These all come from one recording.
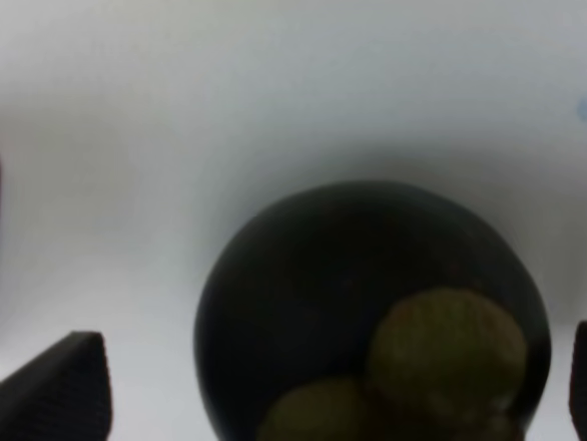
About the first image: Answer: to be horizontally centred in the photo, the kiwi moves left.
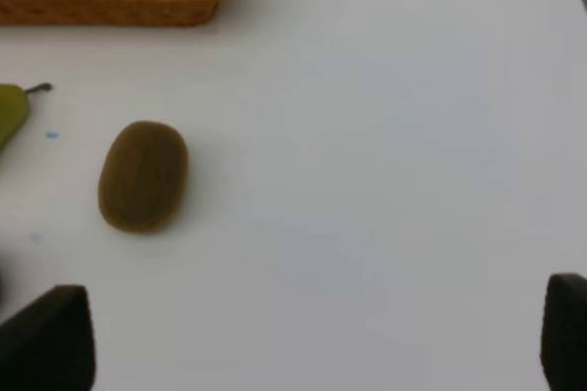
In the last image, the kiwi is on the left.
